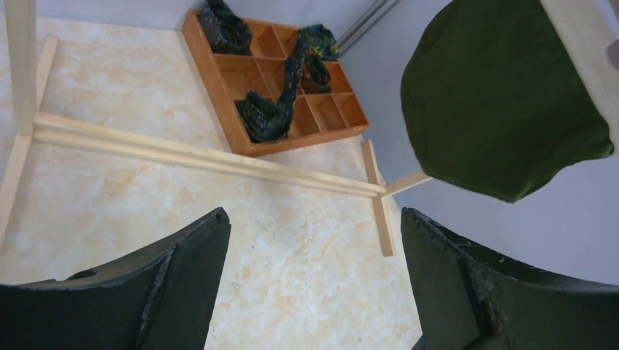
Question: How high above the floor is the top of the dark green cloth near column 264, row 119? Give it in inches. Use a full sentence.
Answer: The top of the dark green cloth near column 264, row 119 is 3.1 inches above the floor.

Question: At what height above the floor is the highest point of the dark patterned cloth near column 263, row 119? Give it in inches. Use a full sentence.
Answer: The top of the dark patterned cloth near column 263, row 119 is 3.1 inches above the floor.

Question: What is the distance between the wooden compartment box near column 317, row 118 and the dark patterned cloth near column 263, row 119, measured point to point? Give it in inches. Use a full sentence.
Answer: Measured point to point, the wooden compartment box near column 317, row 118 and the dark patterned cloth near column 263, row 119 are 8.3 inches apart.

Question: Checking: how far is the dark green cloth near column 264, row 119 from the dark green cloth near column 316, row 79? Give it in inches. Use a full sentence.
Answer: The direct distance between the dark green cloth near column 264, row 119 and the dark green cloth near column 316, row 79 works out to 8.4 inches.

